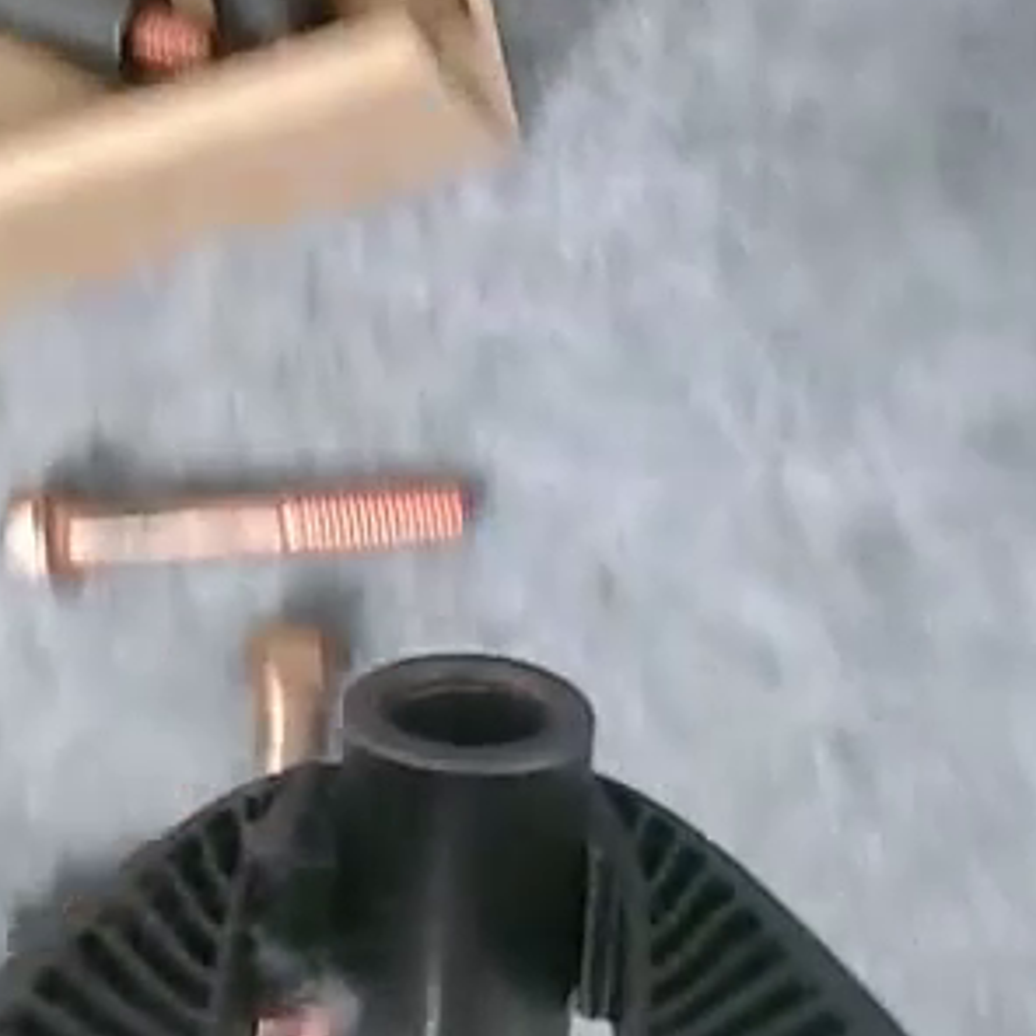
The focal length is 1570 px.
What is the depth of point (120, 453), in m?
0.265
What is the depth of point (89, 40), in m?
0.241
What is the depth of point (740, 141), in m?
0.248
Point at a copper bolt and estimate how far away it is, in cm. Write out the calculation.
Location: (64, 540)
Opposite edges: (4, 538), (463, 525)
Size in pixels = sqrt((463 - 4)^2 + (538 - 525)^2) = 459 px
Real size ≈ 7.3 cm
Distance from the camera = focal length * real size / size in pixels = 1570 * 7.3 / 459 = 25.0 cm
